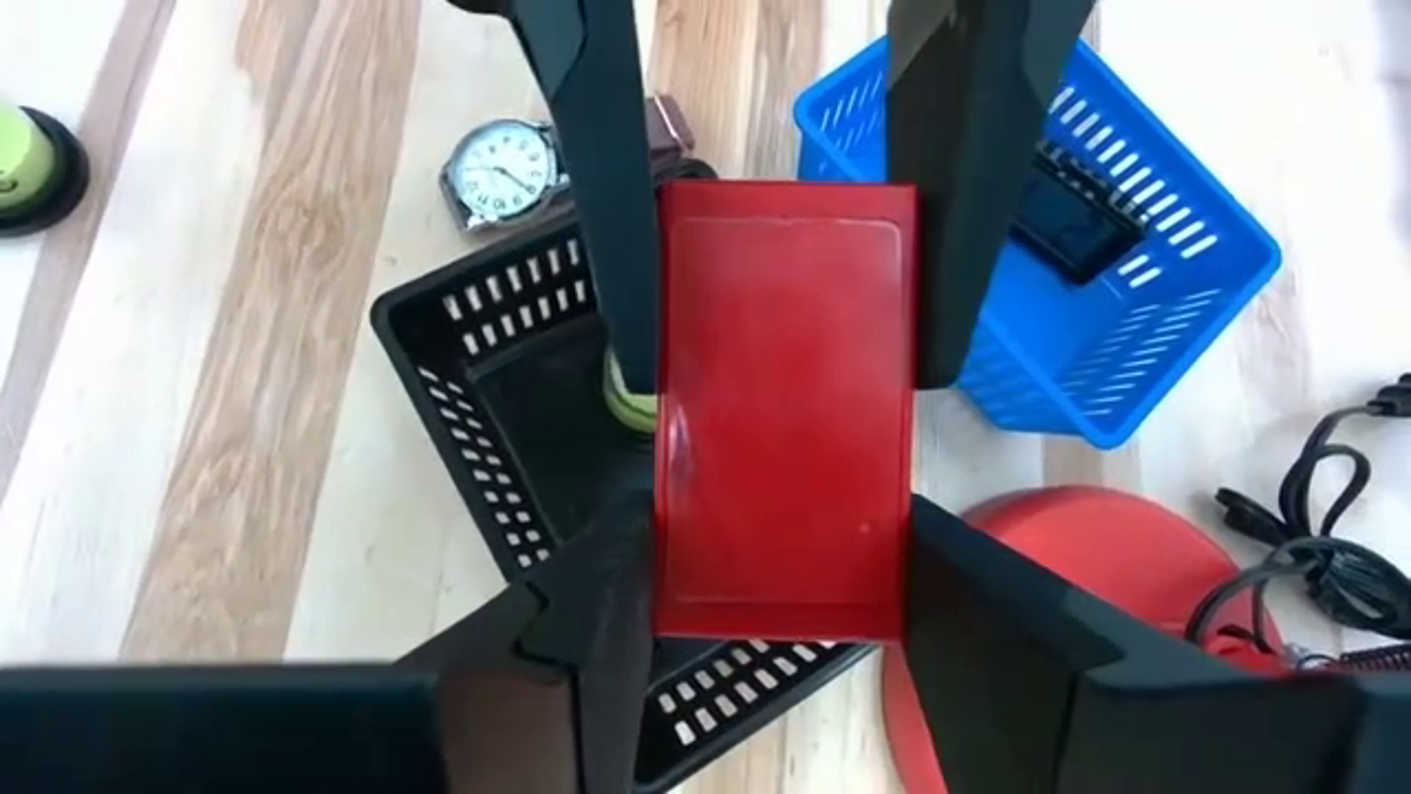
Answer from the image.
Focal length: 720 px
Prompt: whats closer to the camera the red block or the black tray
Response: The red block

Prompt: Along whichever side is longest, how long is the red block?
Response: 6.0 cm

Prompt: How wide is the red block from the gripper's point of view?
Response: 3.3 cm

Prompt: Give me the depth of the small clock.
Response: 26.3 cm

